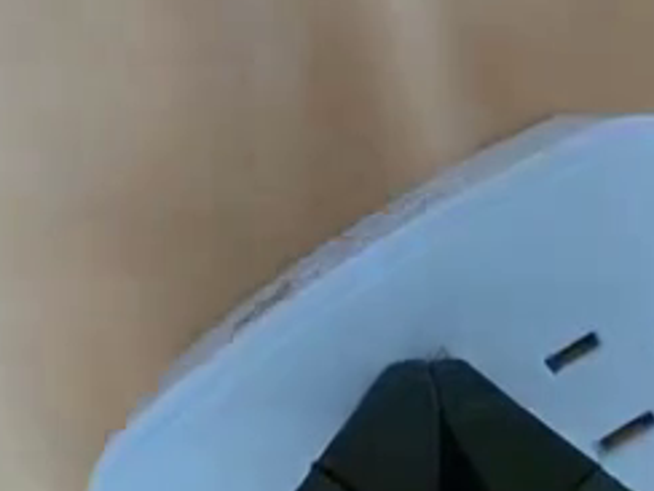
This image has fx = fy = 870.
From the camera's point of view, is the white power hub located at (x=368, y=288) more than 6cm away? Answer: Yes.
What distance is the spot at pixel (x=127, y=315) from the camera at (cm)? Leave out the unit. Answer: 15.7
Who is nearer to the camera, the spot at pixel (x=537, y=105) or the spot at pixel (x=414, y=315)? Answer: spot at pixel (x=414, y=315)
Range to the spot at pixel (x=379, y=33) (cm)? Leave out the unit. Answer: 14.7
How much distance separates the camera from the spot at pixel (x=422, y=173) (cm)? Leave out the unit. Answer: 15.0
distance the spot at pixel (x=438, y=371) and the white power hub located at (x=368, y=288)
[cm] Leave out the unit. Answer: 1.5
